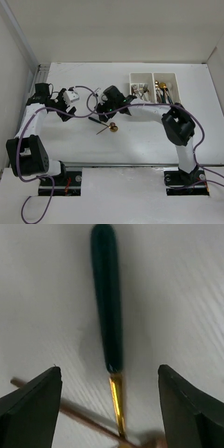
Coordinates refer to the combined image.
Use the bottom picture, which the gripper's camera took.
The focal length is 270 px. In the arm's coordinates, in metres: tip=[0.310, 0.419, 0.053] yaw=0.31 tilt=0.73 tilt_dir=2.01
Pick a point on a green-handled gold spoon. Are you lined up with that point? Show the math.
Green-handled gold spoon: at (106, 307)
Going straight down, the gripper lands at: (114, 363)
Gap right in the image ≈ -0.004 m
Gap up in the image ≈ 0.034 m
Image right, in the arm's axes = (cos(yaw), sin(yaw)) = (cos(0.31), sin(0.31)) = (0.952, 0.305)
Image up, in the arm's axes = (-sin(yaw), cos(yaw)) = (-0.305, 0.952)
Move = gap right × image right + gap up × image up = -0.004 × (0.952, 0.305) + 0.034 × (-0.305, 0.952) = (-0.014, 0.031) m
Goal = tip + move = (0.310, 0.419) + (-0.014, 0.031) = (0.296, 0.450) m
Length of the move = √((-0.014)² + 0.031²) = 0.034 m
Lined up (within 0.02 m)? 0.034 ≥ 0.02, so no
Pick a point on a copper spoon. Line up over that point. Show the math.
Copper spoon: at (78, 412)
Going straight down, the gripper lands at: (114, 363)
Gap right in the image ≈ -0.027 m
Gap up in the image ≈ -0.038 m
Image right, in the arm's axes = (cos(yaw), sin(yaw)) = (cos(0.31), sin(0.31)) = (0.952, 0.305)
Image up, in the arm's axes = (-sin(yaw), cos(yaw)) = (-0.305, 0.952)
Move = gap right × image right + gap up × image up = -0.027 × (0.952, 0.305) + (-0.038) × (-0.305, 0.952) = (-0.014, -0.044) m
Goal = tip + move = (0.310, 0.419) + (-0.014, -0.044) = (0.296, 0.375) m
Length of the move = √((-0.014)² + (-0.044)²) = 0.046 m
Lined up to begin with (within 0.02 m)? 0.046 ≥ 0.02, so no
